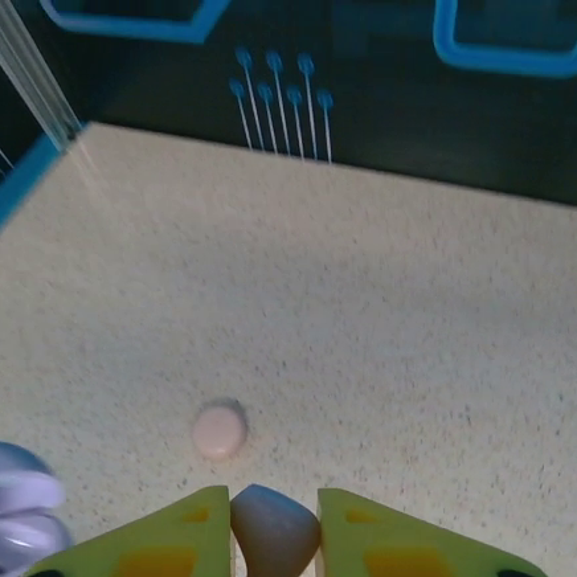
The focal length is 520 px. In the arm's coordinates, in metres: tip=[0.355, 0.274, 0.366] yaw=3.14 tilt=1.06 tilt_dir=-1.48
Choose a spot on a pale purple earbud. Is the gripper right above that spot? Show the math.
Pale purple earbud: pixel (277, 527)
Where the gripper would land: (276, 515)
Offset right in the picture ≈ 0.002 m
Offset up in the picture ≈ -0.004 m
Picture right, in the arm's axes = (cos(yaw), sin(yaw)) = (cos(3.14), sin(3.14)) = (-1.000, 0.002)
Picture up, in the arm's axes = (-sin(yaw), cos(yaw)) = (-0.002, -1.000)
Move = offset right * picture right + offset up * picture up = 0.002 * (-1.000, 0.002) + (-0.004) * (-0.002, -1.000) = (-0.002, 0.004) m
Goal = tip + move = (0.355, 0.274) + (-0.002, 0.004) = (0.353, 0.278) m
Length of the move = sqrt((-0.002)^2 + 0.004^2) = 0.004 m
Lined up (within 0.02 m)? 0.004 < 0.02, so yes
